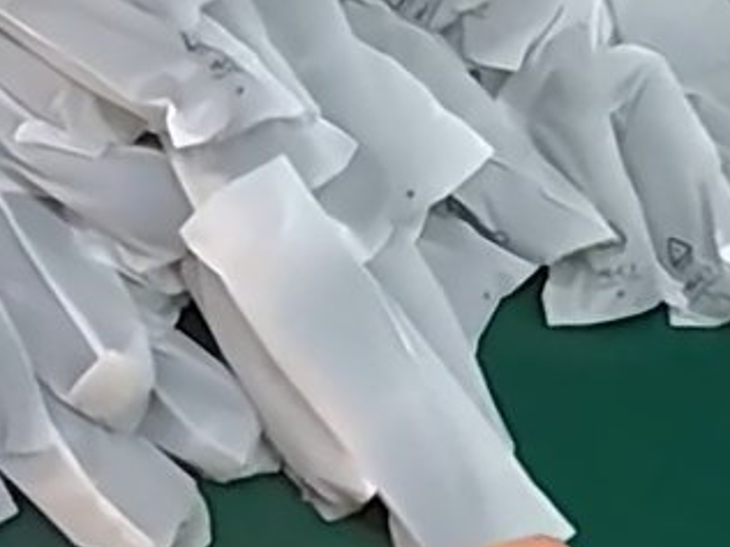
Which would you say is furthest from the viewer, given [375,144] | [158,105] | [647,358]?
[647,358]

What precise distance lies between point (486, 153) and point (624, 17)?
10.0 cm

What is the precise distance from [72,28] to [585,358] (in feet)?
0.756

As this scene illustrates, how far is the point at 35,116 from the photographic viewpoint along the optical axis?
0.444 m

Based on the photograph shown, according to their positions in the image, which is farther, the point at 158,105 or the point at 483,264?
the point at 483,264

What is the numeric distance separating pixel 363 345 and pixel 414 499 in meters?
0.053

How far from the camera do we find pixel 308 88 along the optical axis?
0.461 m

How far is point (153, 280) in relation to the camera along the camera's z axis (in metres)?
0.473

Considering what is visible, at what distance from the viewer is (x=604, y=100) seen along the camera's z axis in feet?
1.647

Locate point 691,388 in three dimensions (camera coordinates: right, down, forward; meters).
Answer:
(0.129, 0.045, 0.507)

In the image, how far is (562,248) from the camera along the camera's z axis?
0.474 meters

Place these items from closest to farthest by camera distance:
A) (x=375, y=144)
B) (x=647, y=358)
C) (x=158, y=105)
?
(x=158, y=105)
(x=375, y=144)
(x=647, y=358)

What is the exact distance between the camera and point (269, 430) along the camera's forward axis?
445 mm

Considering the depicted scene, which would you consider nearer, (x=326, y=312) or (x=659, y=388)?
(x=326, y=312)

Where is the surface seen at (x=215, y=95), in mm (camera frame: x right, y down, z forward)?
(-48, -58, 422)

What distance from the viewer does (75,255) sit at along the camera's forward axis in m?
0.472

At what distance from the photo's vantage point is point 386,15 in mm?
481

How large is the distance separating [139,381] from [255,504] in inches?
2.37

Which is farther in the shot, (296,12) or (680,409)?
(680,409)

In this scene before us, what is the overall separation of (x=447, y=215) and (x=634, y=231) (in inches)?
2.72

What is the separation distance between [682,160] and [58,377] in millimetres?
243

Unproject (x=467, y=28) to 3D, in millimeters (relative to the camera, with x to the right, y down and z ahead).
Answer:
(39, -94, 493)

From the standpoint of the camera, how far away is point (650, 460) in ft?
1.698
